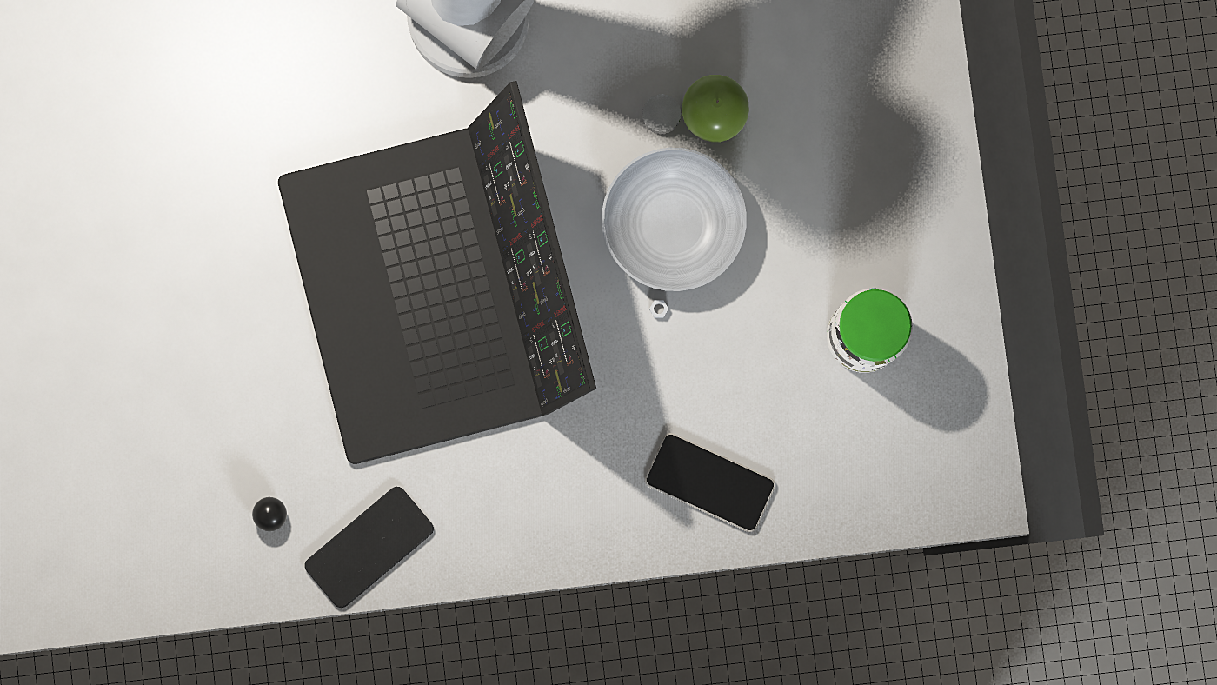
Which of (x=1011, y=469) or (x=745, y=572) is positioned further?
(x=745, y=572)

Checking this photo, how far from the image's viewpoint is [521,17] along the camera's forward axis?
307.2cm

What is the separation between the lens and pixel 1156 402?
405.7 centimetres

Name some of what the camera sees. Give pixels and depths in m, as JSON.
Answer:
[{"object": "bowl", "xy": [674, 219], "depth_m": 3.125}]

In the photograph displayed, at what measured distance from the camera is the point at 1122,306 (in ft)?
13.353

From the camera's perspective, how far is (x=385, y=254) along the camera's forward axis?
3.107 m

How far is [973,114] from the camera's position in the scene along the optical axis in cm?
314.6

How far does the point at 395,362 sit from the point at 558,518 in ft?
0.860

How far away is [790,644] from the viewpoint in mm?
4013

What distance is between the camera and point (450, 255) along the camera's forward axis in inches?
122.36

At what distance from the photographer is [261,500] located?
10.047 feet

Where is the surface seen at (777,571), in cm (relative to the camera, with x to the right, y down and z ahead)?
(25.5, 34.6, 402.3)

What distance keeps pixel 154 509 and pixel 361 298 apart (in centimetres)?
34.2

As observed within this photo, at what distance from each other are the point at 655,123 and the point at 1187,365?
1286mm

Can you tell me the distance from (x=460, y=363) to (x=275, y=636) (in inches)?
41.33

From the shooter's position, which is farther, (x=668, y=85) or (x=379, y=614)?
(x=379, y=614)

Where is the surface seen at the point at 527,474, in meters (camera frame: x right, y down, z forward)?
(-0.094, 0.153, 3.098)
